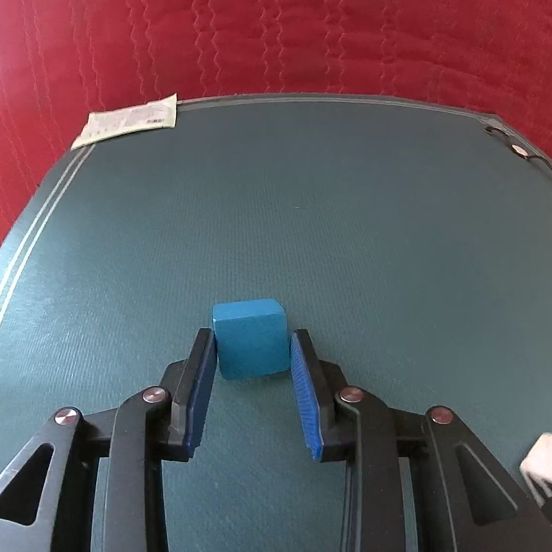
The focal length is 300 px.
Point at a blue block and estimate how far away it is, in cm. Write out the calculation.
Position in the image: (250, 331)
Endpoints: (247, 301), (254, 376)
Size in pixels = √((254 - 247)² + (376 - 301)²) = 75 px
Physical size ≈ 3.3 cm
Distance = focal length · physical size / size in pixels = 300 · 3.3 / 75 = 13.2 cm
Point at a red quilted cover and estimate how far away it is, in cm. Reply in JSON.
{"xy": [345, 5], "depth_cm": 33.3}
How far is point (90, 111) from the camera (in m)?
0.41
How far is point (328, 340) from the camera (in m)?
0.15
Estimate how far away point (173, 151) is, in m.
0.29
